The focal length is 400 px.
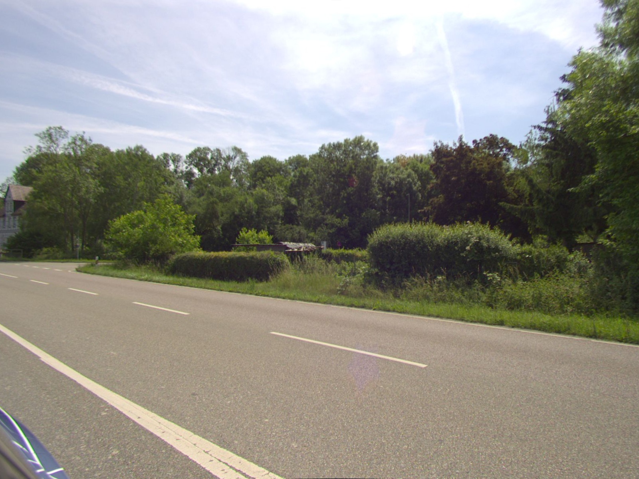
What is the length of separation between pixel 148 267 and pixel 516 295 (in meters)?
24.3

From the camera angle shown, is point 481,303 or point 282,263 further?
point 282,263

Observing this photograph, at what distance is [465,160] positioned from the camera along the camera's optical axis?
37082 millimetres

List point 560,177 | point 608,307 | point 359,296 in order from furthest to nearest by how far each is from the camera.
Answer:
point 560,177 > point 359,296 > point 608,307

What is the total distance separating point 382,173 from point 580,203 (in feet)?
112

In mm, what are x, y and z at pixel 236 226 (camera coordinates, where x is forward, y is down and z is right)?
(65504, -2093, -13396)

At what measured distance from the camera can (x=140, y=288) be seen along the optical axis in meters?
16.4

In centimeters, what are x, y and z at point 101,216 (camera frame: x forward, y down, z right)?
(5588, -310, -2962)

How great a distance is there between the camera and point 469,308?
9478mm

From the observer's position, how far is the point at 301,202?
7219 centimetres

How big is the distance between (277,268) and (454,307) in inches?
382

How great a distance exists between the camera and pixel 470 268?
11.6 meters

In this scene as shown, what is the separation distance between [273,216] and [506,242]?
53.7 meters

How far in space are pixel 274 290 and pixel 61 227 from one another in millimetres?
64405

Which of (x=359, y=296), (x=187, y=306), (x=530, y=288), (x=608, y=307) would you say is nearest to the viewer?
(x=608, y=307)

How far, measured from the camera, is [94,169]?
167 ft

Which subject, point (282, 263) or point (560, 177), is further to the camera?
point (560, 177)

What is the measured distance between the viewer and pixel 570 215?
83.9 ft

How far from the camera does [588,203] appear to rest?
2592 cm

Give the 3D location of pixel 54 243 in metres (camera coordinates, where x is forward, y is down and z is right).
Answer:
(56.34, 0.56, -36.14)

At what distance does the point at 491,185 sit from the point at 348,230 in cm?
2491

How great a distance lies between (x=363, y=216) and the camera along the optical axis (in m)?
59.1

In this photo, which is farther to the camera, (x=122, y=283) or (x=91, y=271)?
(x=91, y=271)
